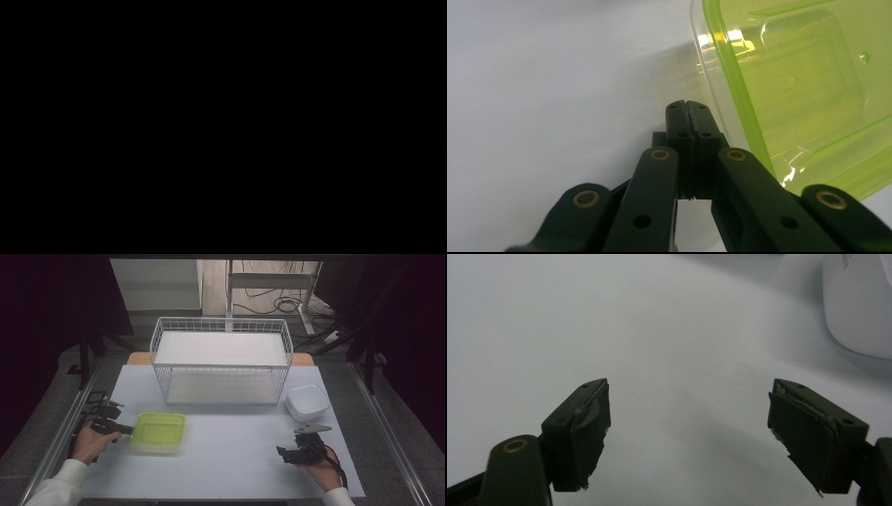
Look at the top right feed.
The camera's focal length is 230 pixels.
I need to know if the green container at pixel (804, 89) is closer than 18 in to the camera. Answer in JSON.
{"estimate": true}
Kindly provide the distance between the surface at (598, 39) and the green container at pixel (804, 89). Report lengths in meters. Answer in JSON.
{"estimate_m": 0.177}
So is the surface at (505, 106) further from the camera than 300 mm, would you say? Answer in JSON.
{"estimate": false}
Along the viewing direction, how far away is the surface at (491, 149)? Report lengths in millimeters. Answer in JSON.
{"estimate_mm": 130}
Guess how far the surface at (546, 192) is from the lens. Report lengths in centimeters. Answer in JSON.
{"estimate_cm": 13.6}
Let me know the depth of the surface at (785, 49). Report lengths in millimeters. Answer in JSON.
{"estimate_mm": 199}
